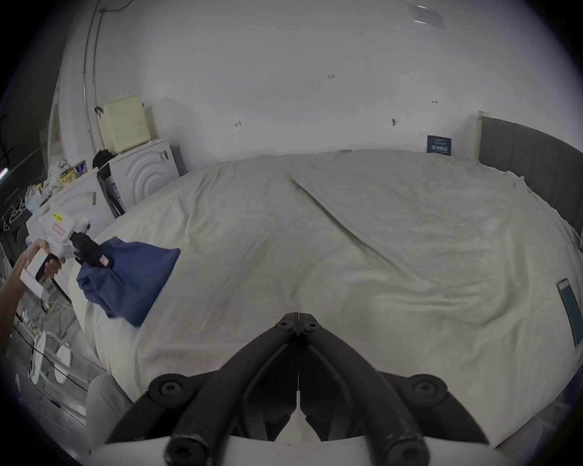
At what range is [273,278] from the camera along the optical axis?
259mm

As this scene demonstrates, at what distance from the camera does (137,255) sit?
0.341 meters

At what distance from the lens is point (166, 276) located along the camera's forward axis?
0.285 m

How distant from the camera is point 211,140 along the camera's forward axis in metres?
1.179

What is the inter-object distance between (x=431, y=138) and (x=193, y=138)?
167.2 centimetres

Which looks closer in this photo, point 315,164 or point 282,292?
point 282,292

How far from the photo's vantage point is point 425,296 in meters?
0.188

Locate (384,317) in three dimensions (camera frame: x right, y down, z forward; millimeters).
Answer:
(109, 100, 183)

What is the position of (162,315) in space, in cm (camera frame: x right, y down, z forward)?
(-20.1, 12.7, 21.8)

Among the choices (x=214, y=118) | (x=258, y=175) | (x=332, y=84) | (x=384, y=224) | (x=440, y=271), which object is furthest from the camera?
(x=214, y=118)

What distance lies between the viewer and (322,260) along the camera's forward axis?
273mm

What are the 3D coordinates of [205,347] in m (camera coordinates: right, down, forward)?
(-0.106, 0.139, 0.180)

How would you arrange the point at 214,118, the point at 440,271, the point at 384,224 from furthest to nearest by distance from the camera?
the point at 214,118
the point at 384,224
the point at 440,271

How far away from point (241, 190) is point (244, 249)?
1.051 ft

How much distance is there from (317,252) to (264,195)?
0.934 feet

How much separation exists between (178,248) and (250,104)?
1.054 m

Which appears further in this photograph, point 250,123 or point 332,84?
point 250,123

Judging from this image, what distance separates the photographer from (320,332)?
0.080 m

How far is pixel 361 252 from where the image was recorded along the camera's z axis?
0.891 ft

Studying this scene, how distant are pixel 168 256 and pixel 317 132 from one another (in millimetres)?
1009

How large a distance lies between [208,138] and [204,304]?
134.1 centimetres

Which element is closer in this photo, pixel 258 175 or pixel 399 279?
pixel 399 279

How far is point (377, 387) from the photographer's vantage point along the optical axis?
41 millimetres
